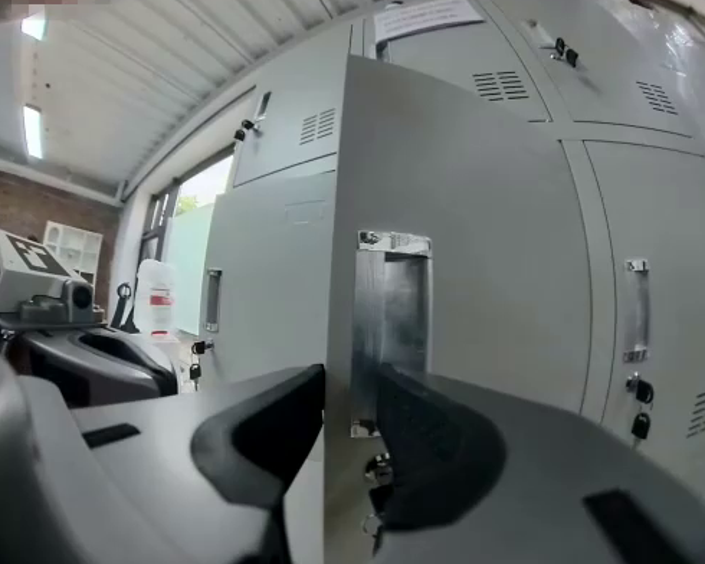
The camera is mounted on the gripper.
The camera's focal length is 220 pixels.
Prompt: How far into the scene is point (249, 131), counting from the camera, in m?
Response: around 0.398 m

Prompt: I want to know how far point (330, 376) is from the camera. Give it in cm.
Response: around 10.5 cm

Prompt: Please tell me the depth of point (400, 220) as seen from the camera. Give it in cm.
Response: around 11.6 cm

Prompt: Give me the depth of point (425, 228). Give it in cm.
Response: around 11.9 cm

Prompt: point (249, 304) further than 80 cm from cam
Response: no

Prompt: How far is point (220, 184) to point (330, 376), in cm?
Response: around 222.6 cm

